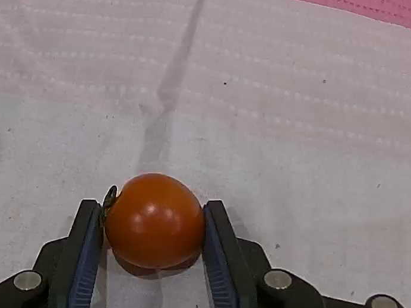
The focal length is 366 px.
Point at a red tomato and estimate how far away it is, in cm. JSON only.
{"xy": [154, 219], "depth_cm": 10.4}
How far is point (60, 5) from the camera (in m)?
0.22
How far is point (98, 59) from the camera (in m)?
0.19
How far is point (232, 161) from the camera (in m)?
0.14
